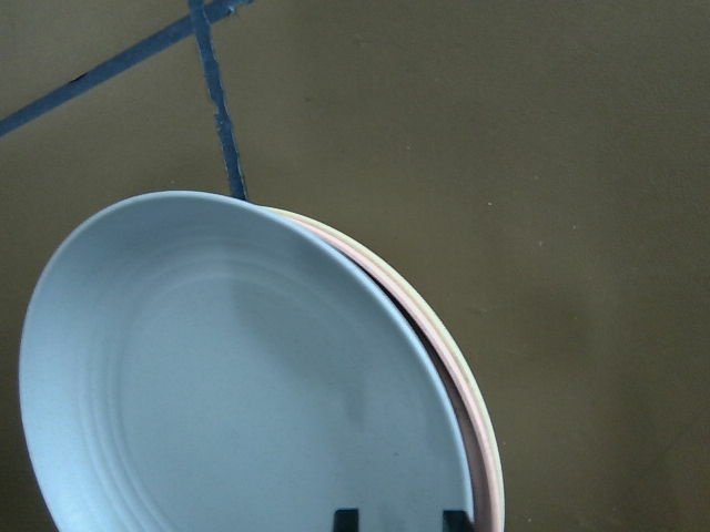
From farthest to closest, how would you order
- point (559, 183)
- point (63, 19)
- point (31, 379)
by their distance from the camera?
point (63, 19), point (31, 379), point (559, 183)

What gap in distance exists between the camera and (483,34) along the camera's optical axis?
19.9 centimetres

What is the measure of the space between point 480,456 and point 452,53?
15.9 centimetres

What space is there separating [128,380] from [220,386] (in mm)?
58

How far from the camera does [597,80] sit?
18.4 cm

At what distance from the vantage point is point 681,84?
0.173 m

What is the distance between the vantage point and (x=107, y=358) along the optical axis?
0.879ft

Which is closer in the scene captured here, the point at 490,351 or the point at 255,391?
the point at 490,351

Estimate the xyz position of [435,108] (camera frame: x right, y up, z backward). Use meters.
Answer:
(0.032, 0.064, -0.211)

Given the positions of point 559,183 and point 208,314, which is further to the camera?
point 208,314

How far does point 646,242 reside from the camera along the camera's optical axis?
18.3cm

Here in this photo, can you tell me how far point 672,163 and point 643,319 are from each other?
0.184 ft

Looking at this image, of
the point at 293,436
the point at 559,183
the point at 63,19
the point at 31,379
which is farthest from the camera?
the point at 63,19

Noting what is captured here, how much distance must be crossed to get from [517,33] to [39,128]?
28.7 cm

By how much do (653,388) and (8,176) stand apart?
1.264 feet

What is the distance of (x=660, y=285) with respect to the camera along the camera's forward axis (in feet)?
0.601

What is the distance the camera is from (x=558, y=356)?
0.201 m

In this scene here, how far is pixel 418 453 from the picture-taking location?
0.678ft

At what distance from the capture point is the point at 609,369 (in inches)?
7.62

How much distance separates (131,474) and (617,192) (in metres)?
0.271

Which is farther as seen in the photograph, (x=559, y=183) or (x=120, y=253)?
(x=120, y=253)

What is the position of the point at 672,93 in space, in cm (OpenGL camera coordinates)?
(10.8, 5.8, -17.5)

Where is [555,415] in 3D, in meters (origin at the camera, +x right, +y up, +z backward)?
(0.079, -0.060, -0.204)
